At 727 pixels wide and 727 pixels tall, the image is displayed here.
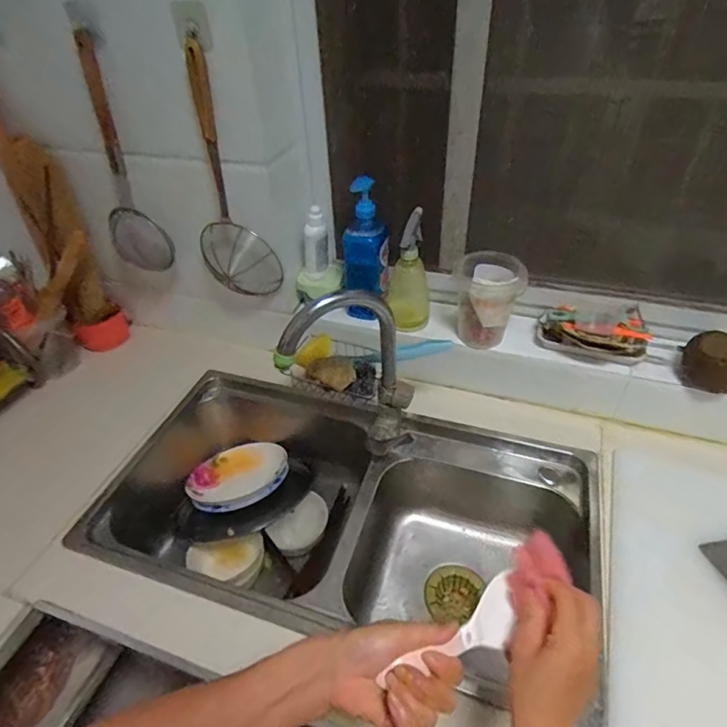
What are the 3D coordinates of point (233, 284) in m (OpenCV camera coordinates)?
(-0.249, -0.152, 0.911)

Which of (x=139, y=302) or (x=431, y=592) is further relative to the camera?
(x=139, y=302)

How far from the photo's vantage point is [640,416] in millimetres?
861

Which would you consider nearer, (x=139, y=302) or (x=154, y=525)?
(x=154, y=525)

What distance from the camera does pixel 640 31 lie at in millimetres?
818

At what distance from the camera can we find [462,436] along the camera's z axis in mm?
857

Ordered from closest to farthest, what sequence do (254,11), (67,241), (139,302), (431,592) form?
1. (254,11)
2. (431,592)
3. (67,241)
4. (139,302)

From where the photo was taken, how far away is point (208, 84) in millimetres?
717

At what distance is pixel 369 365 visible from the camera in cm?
82.9

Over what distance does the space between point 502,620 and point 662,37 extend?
0.965 metres

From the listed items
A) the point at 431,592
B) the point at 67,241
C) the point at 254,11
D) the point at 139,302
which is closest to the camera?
the point at 254,11

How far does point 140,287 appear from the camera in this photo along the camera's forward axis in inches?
43.49

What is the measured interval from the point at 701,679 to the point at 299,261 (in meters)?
0.892

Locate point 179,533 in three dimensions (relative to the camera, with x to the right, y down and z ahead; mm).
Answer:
(-351, 326, 910)

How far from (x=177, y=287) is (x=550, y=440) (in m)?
0.885

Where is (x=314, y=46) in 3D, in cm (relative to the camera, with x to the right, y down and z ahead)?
(-8.1, -52.2, 78.4)

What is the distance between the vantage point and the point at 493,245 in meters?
0.949

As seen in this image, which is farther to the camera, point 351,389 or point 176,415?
point 176,415

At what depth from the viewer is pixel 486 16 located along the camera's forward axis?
2.239ft

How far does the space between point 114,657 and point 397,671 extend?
2.720ft

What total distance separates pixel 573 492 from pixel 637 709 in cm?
29.2

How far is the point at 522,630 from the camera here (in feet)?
1.399

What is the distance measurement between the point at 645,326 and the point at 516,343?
0.217 meters
